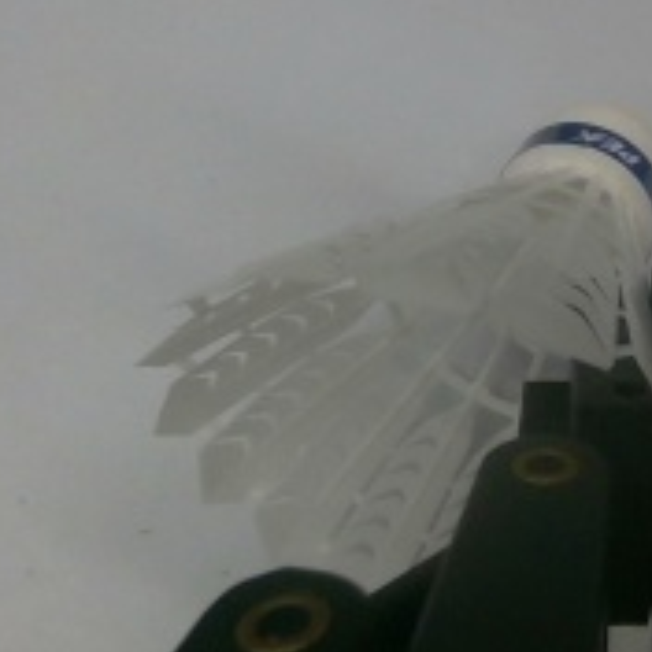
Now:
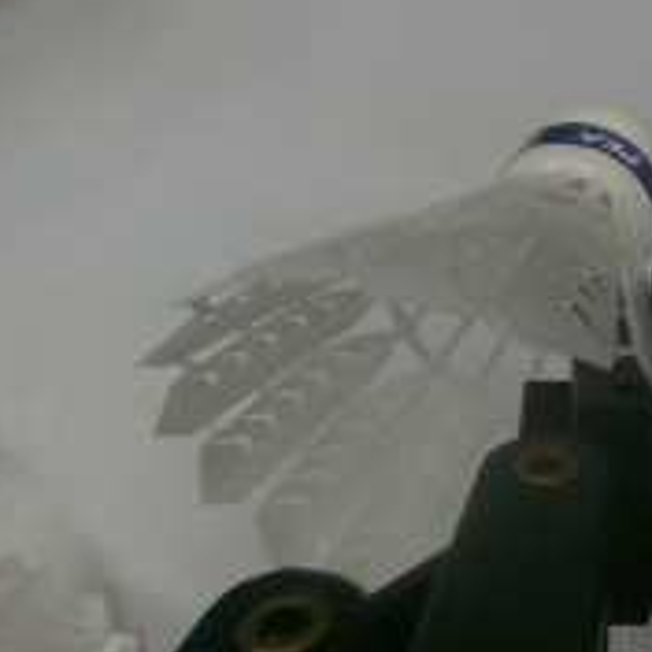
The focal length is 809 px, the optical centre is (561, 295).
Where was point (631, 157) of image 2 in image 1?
moved
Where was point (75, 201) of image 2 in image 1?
out of view
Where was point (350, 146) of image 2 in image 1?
out of view
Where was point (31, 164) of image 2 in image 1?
out of view
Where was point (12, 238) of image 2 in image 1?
out of view
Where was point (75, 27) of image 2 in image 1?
out of view
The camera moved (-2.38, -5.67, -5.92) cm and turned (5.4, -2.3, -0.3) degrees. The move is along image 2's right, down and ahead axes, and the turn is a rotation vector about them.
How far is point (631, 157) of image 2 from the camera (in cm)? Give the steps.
In image 1: it moved, so can't triangulate
Depth ≈ 12.1 cm
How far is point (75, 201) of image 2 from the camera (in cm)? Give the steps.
In image 1: out of view, so can't triangulate
Depth ≈ 25.1 cm
